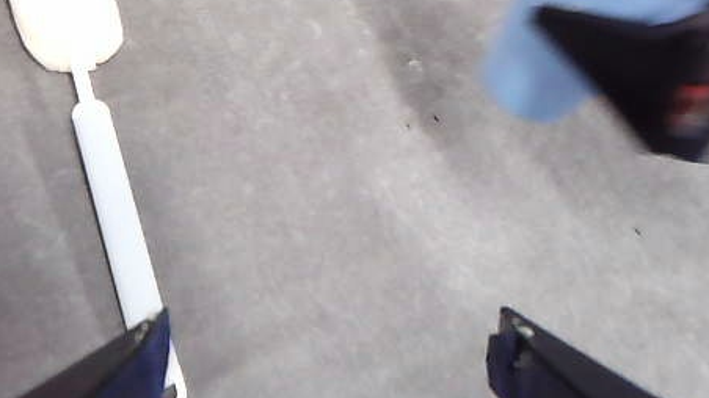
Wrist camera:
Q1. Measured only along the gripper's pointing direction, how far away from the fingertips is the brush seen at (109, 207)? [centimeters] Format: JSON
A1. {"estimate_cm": 21.6}

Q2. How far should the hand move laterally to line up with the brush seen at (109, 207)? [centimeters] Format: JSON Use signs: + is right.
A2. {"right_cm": -11.2}

